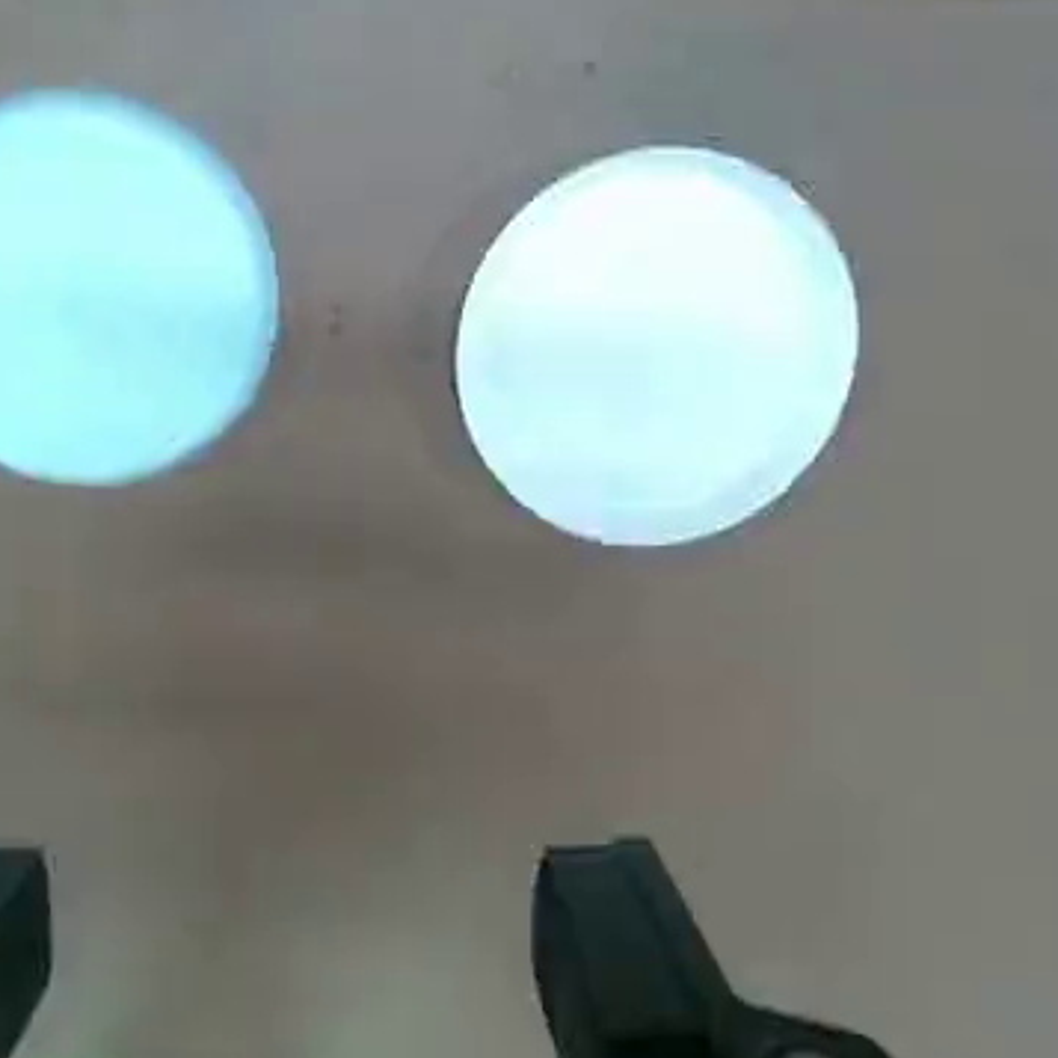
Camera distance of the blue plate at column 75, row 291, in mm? 508
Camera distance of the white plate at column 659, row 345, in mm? 537
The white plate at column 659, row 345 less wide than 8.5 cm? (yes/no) no
